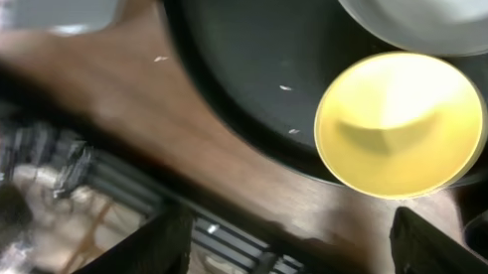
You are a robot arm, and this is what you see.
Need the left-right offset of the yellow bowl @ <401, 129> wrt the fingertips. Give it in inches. Around 3.8 in right.
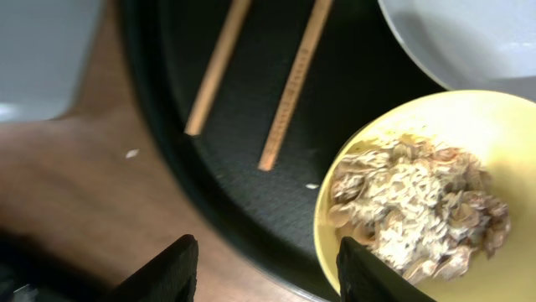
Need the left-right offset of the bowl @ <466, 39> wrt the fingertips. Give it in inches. Around 4.2 in right.
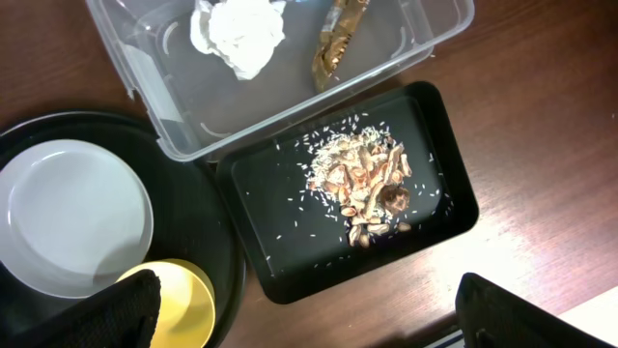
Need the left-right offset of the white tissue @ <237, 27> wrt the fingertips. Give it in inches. Around 2.8 in left.
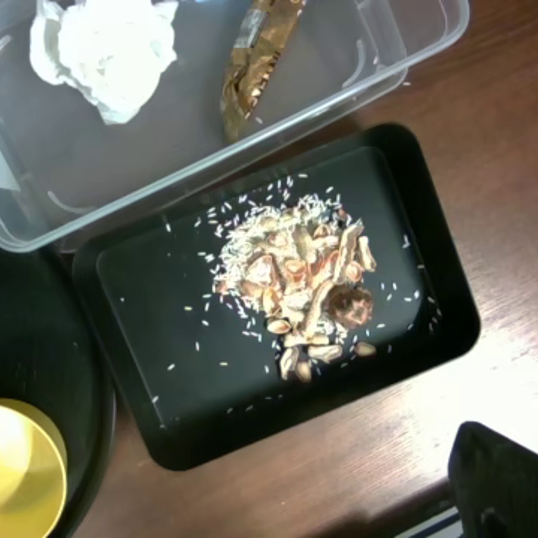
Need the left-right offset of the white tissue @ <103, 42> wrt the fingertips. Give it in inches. Around 3.0 in left.
